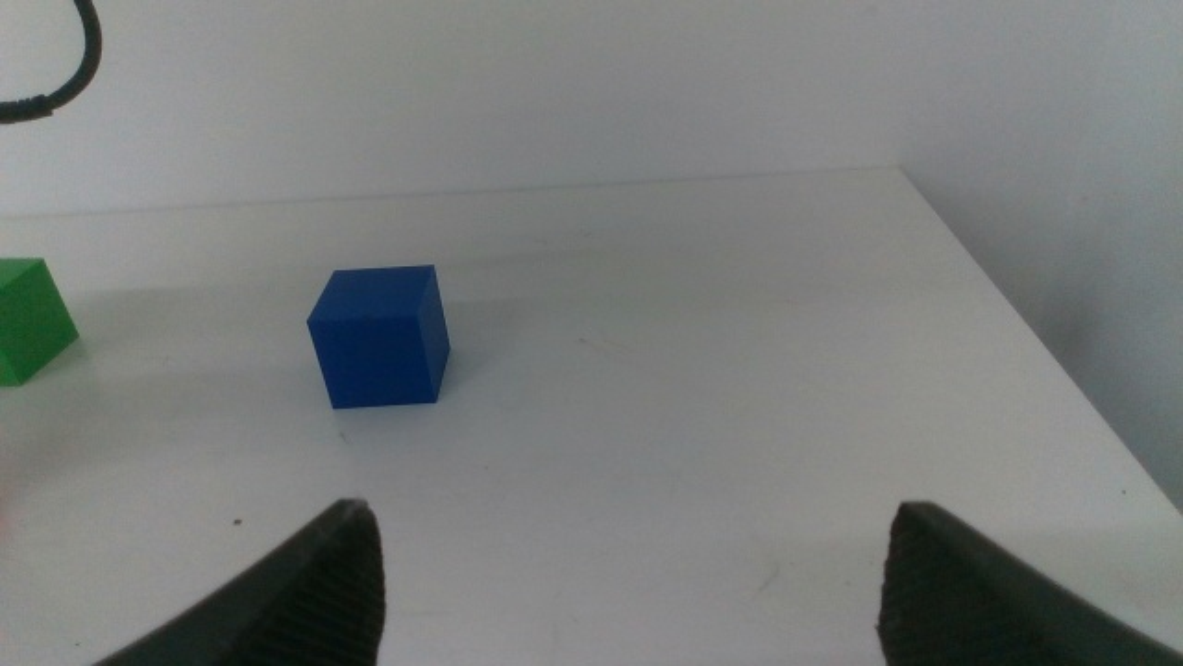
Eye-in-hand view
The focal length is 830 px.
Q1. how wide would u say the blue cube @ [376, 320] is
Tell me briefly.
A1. It measures about 0.068m.

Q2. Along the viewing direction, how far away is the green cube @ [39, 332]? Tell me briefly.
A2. About 0.460m.

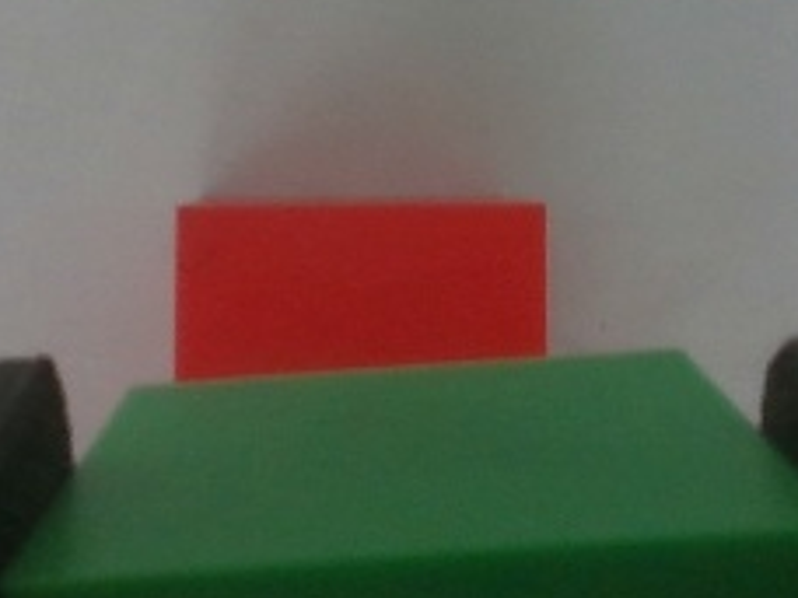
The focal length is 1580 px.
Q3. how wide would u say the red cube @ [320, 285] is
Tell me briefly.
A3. It measures about 0.017m.

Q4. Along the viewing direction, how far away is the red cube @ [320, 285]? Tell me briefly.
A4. About 0.167m.

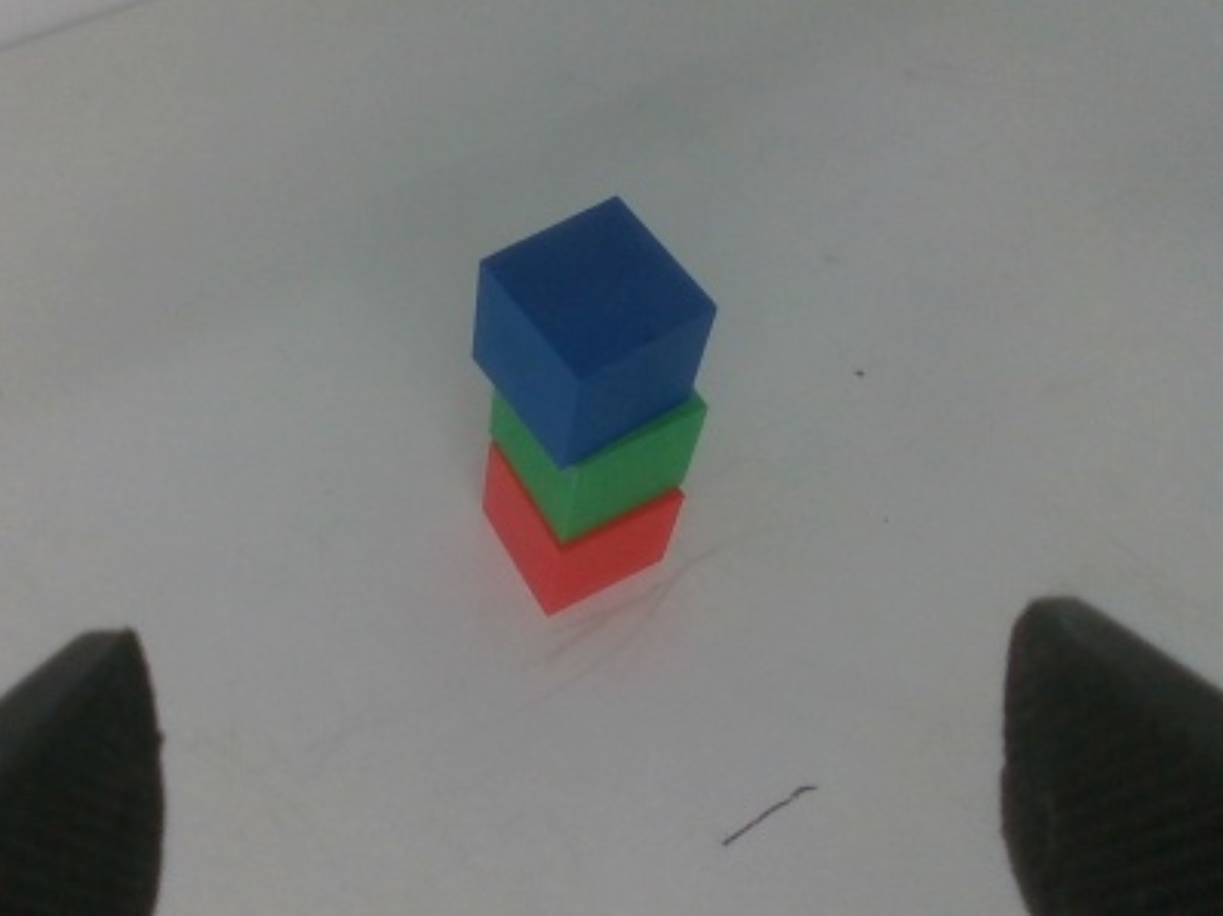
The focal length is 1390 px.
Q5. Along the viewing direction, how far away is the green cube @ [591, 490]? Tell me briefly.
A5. About 0.441m.

